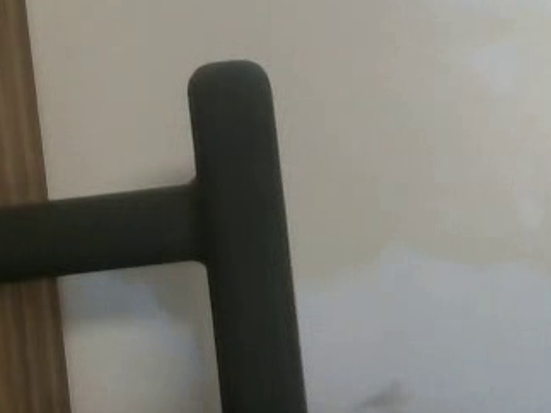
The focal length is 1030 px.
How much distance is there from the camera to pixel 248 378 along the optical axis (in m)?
0.168

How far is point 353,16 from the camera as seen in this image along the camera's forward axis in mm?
248

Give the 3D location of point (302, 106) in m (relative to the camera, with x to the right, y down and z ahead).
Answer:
(0.007, -0.024, 0.248)

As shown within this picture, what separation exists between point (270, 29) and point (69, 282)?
0.255ft

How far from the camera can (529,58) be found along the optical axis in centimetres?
24.4

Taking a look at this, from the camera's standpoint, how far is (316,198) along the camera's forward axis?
247 mm

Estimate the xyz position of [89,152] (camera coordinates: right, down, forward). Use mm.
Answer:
(-45, -13, 251)

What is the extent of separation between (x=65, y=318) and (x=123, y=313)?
1.4 cm

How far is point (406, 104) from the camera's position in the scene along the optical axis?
0.246 m

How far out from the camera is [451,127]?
245 millimetres

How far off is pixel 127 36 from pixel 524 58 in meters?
0.094

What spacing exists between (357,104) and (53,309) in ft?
0.282

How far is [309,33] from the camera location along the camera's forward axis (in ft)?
0.815

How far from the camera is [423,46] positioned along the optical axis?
246mm

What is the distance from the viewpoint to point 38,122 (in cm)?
25.2

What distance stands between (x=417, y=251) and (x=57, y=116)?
9.3cm

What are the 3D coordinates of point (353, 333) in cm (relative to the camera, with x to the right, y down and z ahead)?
(1.9, 3.0, 24.5)

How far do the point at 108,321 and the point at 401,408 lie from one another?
7.4 centimetres
